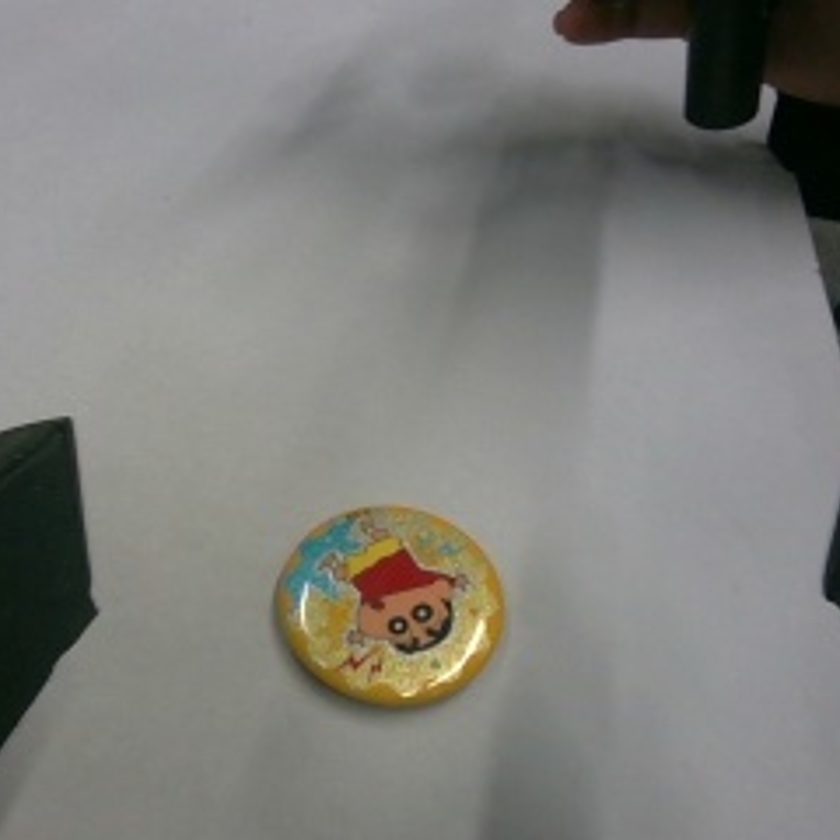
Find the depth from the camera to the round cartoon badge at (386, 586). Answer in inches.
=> 5.9
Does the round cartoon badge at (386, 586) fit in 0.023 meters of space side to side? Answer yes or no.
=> no
